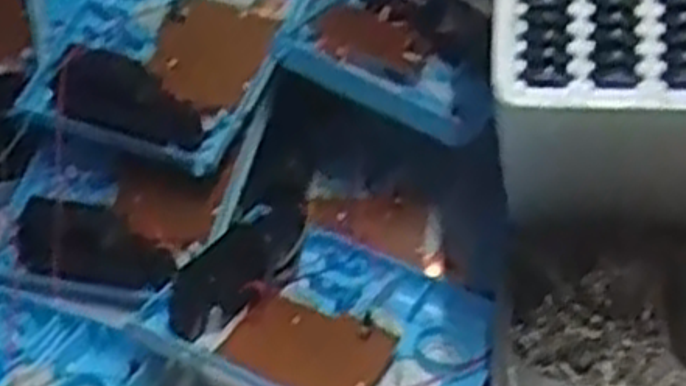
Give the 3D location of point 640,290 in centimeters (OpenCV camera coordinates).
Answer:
(15.6, 5.1, 59.1)

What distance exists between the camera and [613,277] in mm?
587

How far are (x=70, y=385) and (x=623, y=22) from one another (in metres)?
0.325

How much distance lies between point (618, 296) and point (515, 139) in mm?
103

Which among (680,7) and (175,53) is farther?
(175,53)

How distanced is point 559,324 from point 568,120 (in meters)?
0.113

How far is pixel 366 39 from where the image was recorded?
0.780m

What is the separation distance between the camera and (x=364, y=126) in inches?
27.13

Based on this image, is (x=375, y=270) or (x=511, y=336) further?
(x=375, y=270)

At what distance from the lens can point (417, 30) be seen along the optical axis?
77.8 centimetres

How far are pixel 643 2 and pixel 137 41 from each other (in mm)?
331

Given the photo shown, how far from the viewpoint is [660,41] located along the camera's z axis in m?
0.532

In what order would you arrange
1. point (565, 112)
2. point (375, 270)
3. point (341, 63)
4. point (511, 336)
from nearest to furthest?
point (565, 112), point (511, 336), point (375, 270), point (341, 63)

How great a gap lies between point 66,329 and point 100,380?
0.045m

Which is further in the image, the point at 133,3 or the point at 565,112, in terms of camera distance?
the point at 133,3

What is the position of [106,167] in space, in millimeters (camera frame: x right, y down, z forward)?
(-145, -16, 715)

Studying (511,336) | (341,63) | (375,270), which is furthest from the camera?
(341,63)

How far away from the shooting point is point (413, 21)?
776 millimetres

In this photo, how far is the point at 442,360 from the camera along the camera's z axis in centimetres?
59.8

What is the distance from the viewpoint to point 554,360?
0.566 meters

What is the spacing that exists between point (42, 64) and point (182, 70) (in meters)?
0.089

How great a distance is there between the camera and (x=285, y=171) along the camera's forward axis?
0.700 m

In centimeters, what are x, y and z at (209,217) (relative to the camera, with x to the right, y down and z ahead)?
(-7.7, 1.4, 66.9)
